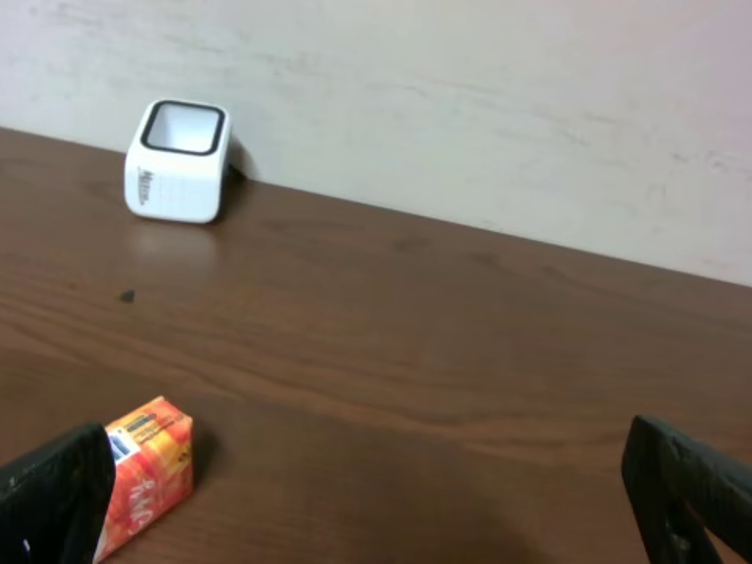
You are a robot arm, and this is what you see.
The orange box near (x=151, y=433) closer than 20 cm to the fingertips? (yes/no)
Yes
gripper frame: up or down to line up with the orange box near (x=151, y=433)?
Down
